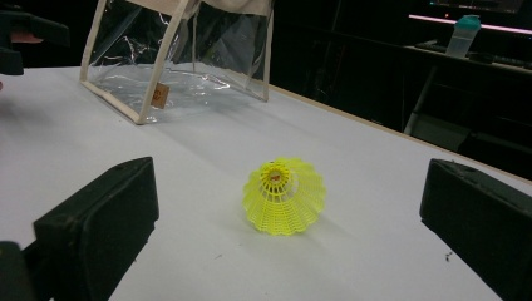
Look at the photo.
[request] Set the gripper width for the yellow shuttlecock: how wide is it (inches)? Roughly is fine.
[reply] 3
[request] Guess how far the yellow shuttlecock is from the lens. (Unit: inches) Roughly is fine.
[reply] 10
